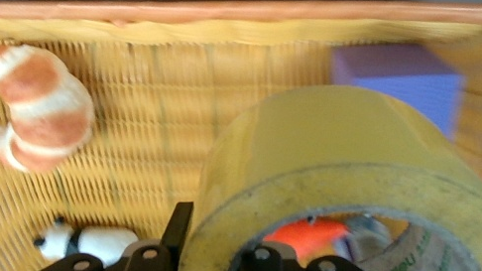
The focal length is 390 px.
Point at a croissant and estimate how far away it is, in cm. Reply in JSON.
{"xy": [50, 104], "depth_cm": 25.3}
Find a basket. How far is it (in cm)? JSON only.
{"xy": [169, 70], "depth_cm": 28.9}
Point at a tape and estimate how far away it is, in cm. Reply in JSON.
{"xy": [329, 149], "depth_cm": 10.4}
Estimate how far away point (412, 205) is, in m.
0.10
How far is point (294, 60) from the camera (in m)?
0.28
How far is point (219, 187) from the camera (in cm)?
11.3
